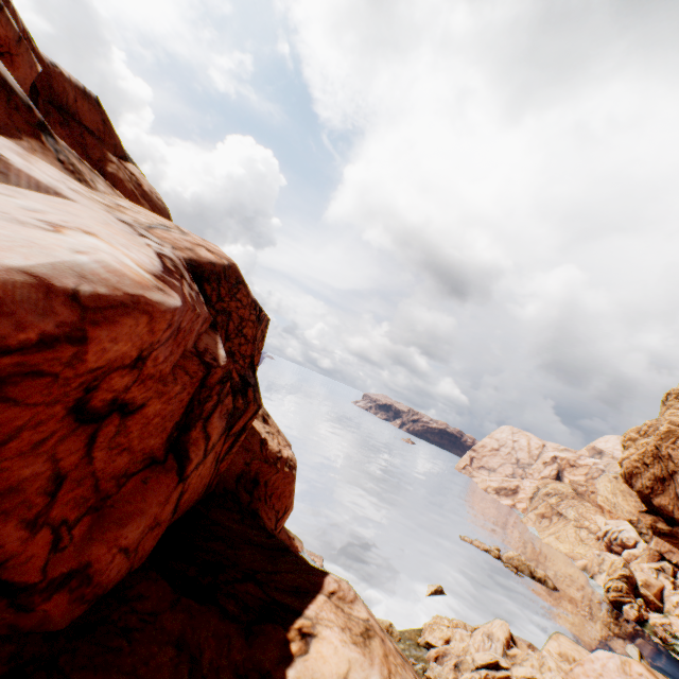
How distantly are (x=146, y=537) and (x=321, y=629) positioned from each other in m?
4.52

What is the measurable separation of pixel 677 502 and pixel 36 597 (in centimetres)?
6312

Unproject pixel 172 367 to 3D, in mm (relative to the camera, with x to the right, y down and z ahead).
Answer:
(-3580, 602, 7273)

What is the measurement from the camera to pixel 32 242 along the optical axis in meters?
4.51

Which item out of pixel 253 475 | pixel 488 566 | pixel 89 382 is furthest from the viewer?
pixel 488 566

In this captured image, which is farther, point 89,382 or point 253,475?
point 253,475

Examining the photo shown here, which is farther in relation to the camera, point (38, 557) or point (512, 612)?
point (512, 612)

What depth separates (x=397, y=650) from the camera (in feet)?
30.4

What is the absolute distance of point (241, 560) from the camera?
9.05 metres

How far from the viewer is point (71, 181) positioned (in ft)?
31.0

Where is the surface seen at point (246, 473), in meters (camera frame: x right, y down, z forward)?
(-4.39, 6.34, 16.05)

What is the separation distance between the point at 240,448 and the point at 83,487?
34.7 feet

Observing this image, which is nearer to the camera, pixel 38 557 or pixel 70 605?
pixel 38 557

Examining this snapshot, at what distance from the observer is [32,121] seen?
31.9 ft

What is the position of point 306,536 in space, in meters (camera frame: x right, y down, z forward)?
(-4.33, 25.49, 43.97)

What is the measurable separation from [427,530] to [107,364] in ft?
233

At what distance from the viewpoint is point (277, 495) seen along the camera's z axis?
58.3 ft

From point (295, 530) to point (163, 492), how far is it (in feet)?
140

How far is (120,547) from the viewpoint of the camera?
20.9ft

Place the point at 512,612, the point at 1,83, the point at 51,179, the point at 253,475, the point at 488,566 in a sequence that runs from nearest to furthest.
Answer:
the point at 51,179
the point at 1,83
the point at 253,475
the point at 512,612
the point at 488,566

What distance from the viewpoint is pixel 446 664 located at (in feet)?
93.2

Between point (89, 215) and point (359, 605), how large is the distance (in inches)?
449

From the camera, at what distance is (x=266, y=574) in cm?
888
